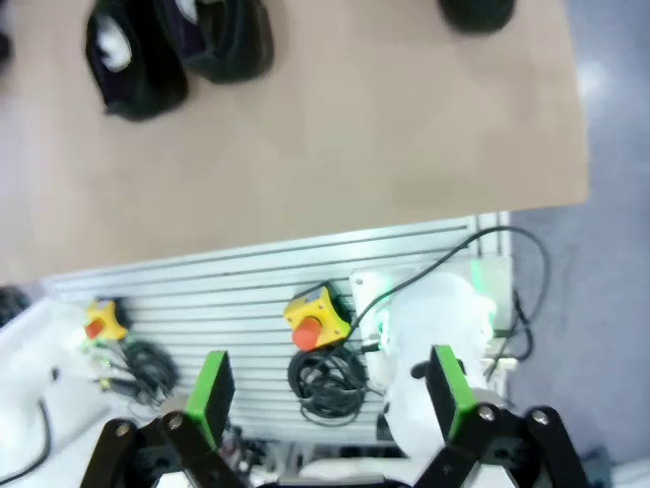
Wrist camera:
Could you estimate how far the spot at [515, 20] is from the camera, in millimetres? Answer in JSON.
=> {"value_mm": 264}
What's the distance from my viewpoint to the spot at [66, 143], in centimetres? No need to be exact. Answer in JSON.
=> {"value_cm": 42}
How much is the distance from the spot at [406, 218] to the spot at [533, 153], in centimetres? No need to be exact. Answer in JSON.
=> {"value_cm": 15}
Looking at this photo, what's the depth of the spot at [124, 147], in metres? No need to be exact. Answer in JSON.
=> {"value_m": 0.41}
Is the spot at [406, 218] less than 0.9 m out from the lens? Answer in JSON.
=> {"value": true}
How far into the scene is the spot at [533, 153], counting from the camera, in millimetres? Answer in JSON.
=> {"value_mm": 315}
